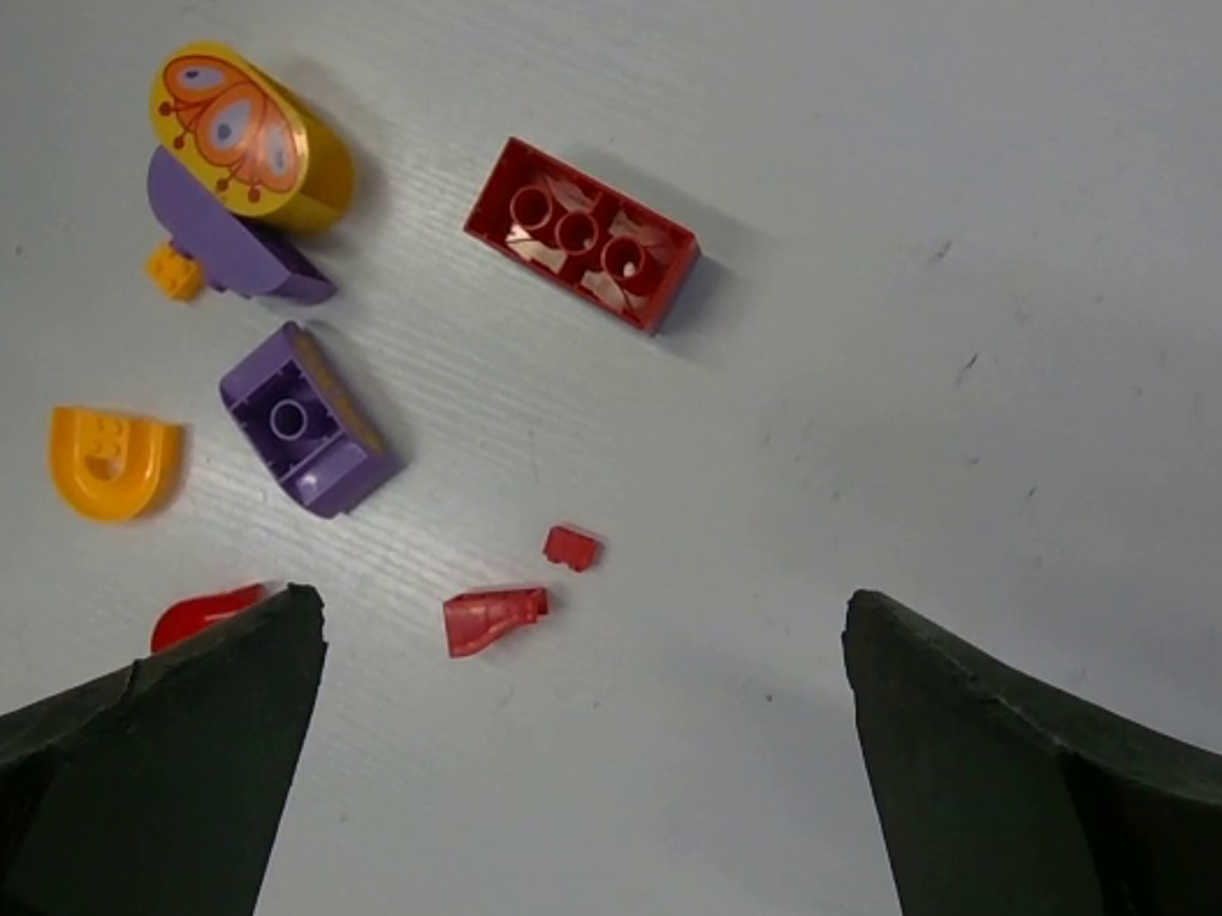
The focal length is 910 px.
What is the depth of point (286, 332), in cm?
30.3
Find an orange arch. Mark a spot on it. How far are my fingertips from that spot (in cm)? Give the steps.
Where the fingertips would meet: at (579, 609), depth ≈ 14.9 cm
Orange arch: at (107, 458), depth ≈ 33.3 cm
Forward = object depth − fingertip depth = 33.3 − 14.9 = 18.4 cm
Right of the fingertips ≈ -18.0 cm
Down from the fingertips ≈ -3.2 cm
Straight-line distance = √(forward² + right² + down²) = √(18.4² + (-18.0)² + (-3.2)²) = 25.9 cm
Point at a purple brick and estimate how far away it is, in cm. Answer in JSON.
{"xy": [307, 418], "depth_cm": 30.0}
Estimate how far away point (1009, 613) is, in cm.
28.4
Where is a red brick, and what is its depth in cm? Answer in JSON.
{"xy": [578, 233], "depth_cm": 27.9}
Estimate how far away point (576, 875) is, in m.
0.32
